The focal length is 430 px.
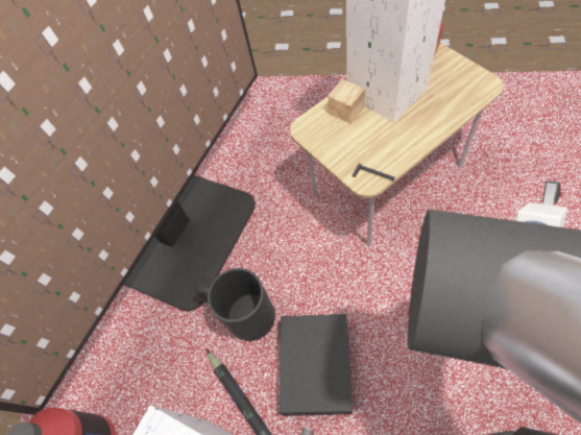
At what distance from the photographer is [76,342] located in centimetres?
54.8

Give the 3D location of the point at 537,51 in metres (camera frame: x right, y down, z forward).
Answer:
(0.957, -0.641, 1.638)

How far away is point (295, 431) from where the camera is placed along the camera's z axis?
560 millimetres

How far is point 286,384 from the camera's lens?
21.69 inches

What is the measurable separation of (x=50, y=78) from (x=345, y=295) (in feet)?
1.489

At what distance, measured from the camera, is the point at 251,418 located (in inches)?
21.99

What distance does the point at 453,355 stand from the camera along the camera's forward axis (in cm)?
26.6

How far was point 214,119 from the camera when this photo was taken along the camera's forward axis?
67.9 centimetres

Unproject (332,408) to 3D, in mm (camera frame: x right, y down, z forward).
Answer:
(51, 234, 530)

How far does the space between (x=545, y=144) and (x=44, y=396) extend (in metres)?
0.826

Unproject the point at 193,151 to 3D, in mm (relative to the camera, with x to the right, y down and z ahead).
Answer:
(-145, -99, 654)

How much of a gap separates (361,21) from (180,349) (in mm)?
497

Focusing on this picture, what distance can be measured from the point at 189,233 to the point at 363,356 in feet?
1.100

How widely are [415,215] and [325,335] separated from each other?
250 millimetres

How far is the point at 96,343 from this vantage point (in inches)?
25.67

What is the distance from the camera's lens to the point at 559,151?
2.338 feet

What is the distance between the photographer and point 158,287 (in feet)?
2.208
